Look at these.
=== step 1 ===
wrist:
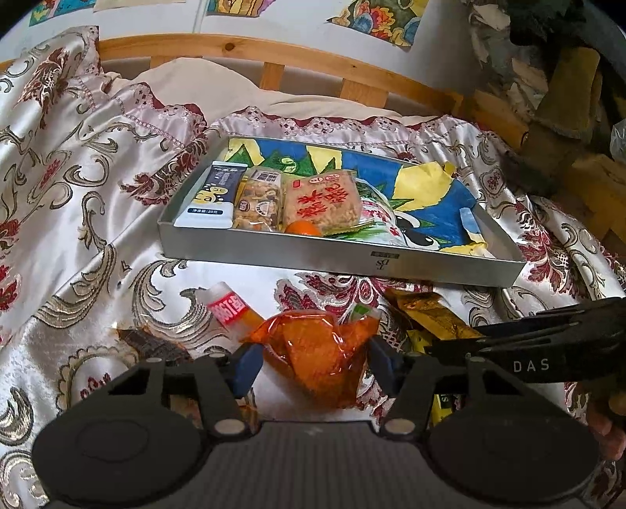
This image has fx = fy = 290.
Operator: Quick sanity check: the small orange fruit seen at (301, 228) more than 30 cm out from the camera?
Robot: No
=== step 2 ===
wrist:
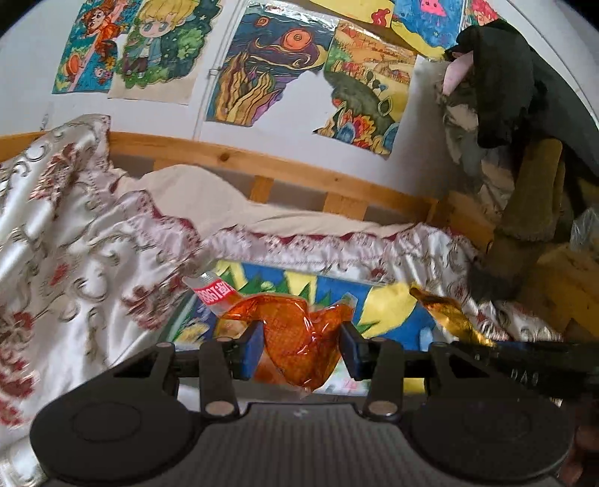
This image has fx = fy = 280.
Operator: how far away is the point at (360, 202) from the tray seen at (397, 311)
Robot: Approximately 36.8 cm
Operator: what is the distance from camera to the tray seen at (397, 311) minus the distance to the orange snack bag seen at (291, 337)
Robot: Approximately 29.7 cm
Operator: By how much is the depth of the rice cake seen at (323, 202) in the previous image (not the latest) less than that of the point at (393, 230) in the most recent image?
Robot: 43.3 cm
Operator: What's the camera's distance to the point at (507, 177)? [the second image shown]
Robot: Approximately 46.4 cm
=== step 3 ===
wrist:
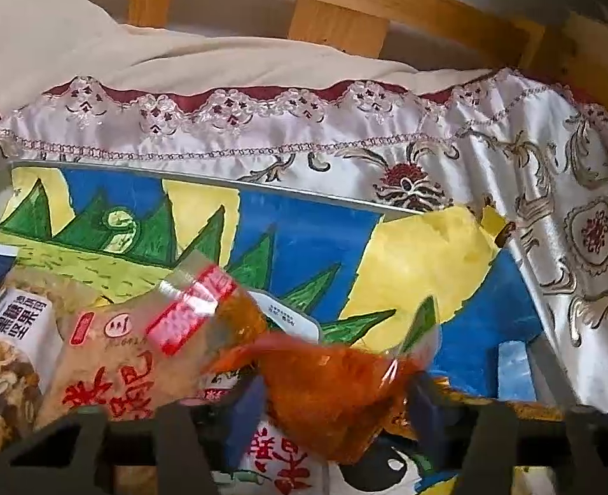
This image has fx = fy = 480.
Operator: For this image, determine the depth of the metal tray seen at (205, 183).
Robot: Approximately 31.9 cm
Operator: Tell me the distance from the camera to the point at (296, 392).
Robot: Approximately 14.5 cm
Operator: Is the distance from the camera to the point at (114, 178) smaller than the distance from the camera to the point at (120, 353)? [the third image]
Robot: No
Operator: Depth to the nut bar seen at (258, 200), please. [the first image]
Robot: Approximately 25.3 cm
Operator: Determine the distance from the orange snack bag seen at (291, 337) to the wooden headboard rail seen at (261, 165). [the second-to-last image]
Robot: Approximately 57.5 cm
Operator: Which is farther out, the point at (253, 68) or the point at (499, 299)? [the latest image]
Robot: The point at (253, 68)
